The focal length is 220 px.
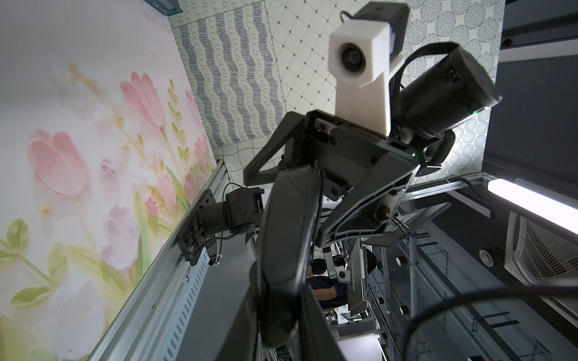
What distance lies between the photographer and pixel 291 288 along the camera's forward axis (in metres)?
0.080

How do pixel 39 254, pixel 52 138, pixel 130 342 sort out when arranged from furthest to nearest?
pixel 130 342, pixel 52 138, pixel 39 254

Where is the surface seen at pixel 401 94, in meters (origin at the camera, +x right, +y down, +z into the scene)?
(0.116, -0.084, 0.228)

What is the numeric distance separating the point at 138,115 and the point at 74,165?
0.157 meters

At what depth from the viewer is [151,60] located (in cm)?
42.6

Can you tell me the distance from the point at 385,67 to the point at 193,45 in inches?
27.16

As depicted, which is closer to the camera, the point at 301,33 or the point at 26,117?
the point at 26,117

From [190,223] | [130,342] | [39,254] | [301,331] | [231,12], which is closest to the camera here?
[301,331]

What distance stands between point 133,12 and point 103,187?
0.349 m

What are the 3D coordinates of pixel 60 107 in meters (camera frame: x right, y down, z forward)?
(-0.254, -0.076, 0.225)

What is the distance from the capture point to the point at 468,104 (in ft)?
0.630

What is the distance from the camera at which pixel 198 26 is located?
0.624 metres

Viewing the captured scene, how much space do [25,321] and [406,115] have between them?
14.77 inches

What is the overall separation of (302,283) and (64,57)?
1.174 ft

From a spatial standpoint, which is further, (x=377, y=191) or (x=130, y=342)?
(x=130, y=342)

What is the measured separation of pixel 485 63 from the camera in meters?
0.713

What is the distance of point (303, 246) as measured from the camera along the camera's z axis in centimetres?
8.8

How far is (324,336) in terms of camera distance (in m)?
0.067

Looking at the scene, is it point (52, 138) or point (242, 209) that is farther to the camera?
point (242, 209)

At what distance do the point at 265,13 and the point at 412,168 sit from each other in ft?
2.200

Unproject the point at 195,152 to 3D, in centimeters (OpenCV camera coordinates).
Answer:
(-24.9, -7.0, 56.1)

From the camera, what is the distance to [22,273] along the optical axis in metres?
0.170

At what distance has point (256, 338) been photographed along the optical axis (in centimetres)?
6.8
